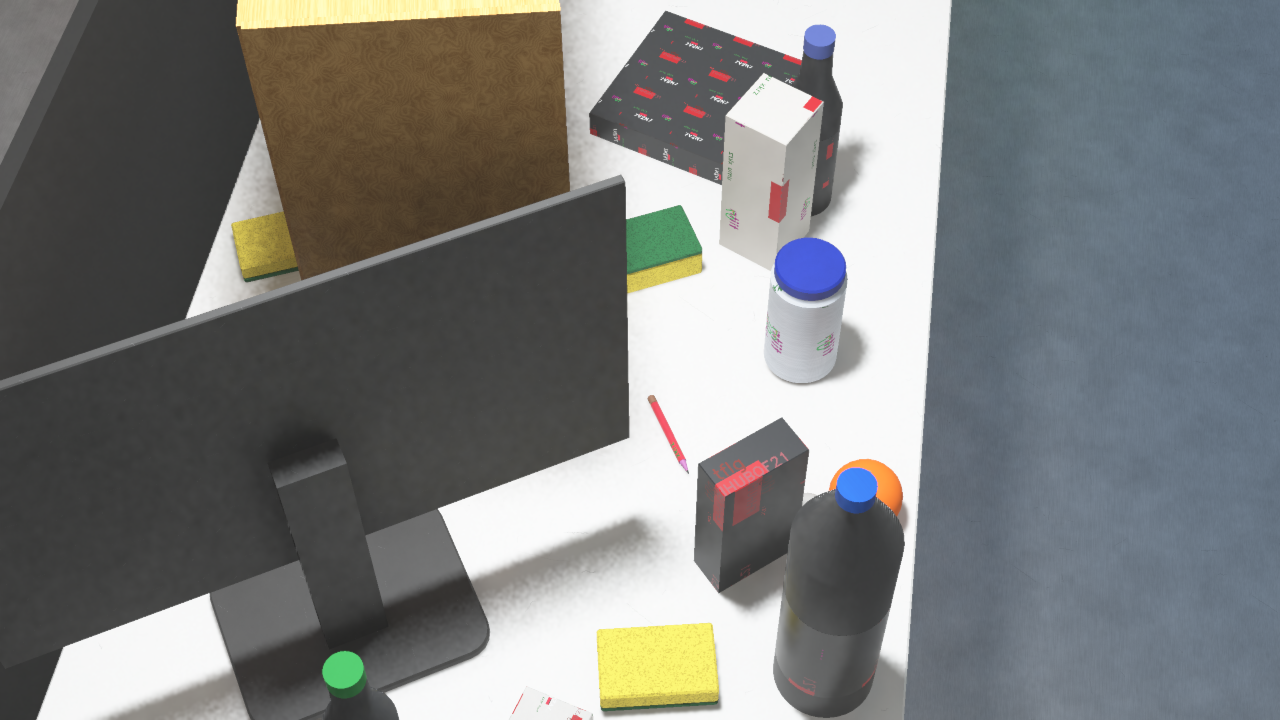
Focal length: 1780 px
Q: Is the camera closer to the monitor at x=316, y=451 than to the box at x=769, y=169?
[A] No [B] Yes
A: [B] Yes
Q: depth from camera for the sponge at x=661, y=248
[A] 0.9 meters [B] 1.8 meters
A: [B] 1.8 meters
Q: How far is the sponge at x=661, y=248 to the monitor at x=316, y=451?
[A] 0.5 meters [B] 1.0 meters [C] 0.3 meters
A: [A] 0.5 meters
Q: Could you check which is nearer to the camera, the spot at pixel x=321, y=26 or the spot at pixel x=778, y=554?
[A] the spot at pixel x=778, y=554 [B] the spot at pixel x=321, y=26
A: [B] the spot at pixel x=321, y=26
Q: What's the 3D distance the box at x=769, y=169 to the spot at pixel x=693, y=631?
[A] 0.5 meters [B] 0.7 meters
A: [A] 0.5 meters
